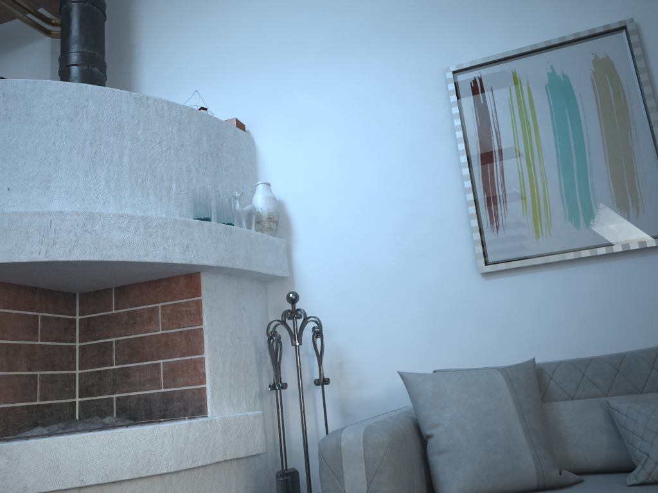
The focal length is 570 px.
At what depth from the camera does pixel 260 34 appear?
3.73m

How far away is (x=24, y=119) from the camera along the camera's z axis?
267cm

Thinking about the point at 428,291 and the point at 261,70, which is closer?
the point at 428,291

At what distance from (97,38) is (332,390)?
8.82 feet

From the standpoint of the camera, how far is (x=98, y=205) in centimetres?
269

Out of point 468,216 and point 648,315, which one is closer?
point 648,315

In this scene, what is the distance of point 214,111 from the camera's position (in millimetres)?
3742

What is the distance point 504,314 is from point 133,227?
1856 millimetres

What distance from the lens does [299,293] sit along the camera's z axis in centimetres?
330

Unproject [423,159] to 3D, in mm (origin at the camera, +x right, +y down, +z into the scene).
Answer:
(528, -488, 3195)

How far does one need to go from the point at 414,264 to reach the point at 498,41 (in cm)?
134

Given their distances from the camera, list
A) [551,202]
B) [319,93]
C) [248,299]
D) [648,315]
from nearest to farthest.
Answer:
[648,315] → [551,202] → [248,299] → [319,93]

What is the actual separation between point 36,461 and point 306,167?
2.05 metres

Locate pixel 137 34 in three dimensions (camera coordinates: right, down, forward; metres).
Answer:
(-1.38, -1.53, 4.11)

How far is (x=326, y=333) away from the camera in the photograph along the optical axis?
3193mm

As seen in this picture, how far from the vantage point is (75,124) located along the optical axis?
274 centimetres

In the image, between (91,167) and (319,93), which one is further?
(319,93)

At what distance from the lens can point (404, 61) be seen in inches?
132

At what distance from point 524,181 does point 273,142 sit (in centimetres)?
152

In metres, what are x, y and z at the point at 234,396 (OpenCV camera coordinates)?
(-0.48, 0.76, 2.89)

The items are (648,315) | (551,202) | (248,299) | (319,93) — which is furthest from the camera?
(319,93)

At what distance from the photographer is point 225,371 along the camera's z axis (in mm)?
2882

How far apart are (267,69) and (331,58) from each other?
1.42 ft
